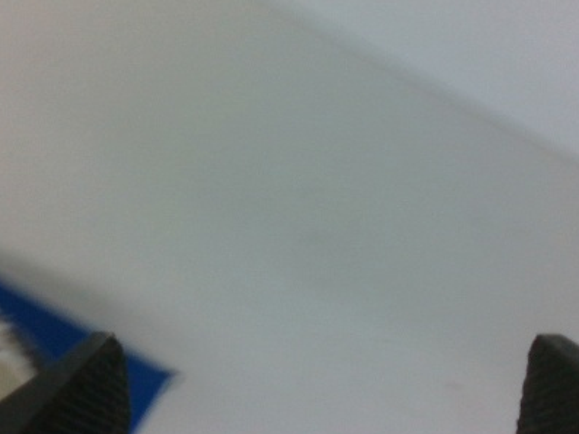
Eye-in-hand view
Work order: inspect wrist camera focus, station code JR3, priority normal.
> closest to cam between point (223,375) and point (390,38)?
point (223,375)
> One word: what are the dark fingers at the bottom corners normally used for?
Gripping
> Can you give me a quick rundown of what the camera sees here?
Mostly a plain, pale grey-white surface, quite blurry. There's a blue object with something beige by it at the lower left, and dark, rounded gripper tips poke in at both bottom corners.
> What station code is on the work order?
JR3
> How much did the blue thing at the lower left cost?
Can't tell from the photo.
